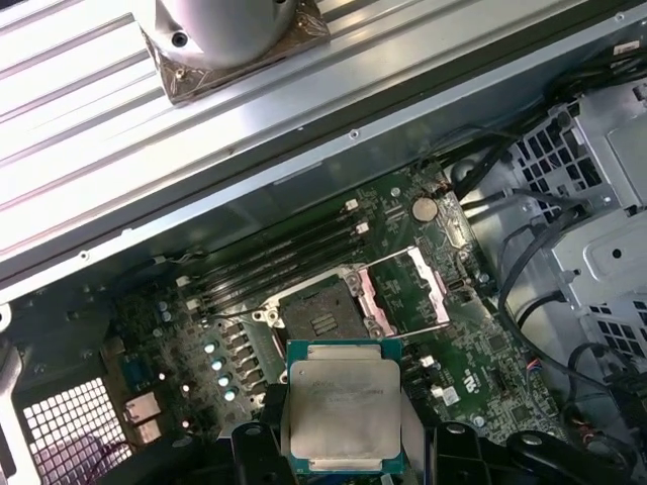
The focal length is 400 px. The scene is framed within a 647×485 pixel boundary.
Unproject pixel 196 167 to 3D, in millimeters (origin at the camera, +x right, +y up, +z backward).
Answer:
(-114, 73, -366)

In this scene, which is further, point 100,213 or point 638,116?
point 100,213

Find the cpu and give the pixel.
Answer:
(342, 404)

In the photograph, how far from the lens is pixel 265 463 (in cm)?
9.6

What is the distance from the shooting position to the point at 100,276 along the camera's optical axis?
26.1cm

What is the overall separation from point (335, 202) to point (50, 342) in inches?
8.55

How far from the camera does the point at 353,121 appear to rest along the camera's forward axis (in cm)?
18.6

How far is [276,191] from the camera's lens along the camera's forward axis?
0.811ft

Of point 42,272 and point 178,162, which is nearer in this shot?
point 42,272

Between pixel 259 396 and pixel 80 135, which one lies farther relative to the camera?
pixel 80 135

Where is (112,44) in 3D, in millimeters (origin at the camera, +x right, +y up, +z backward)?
(-198, 192, -377)

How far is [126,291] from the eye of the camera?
0.330 meters

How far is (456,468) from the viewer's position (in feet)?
0.309

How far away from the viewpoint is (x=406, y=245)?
0.331m

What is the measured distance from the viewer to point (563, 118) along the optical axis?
0.264m

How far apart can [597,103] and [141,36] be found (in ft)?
1.266

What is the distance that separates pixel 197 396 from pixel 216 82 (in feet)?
0.900

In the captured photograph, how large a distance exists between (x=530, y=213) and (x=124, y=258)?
0.319 m
